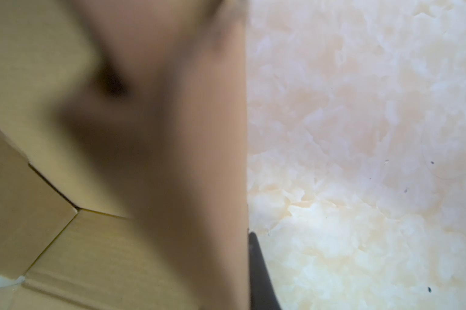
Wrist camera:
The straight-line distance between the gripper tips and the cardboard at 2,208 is 14 cm.
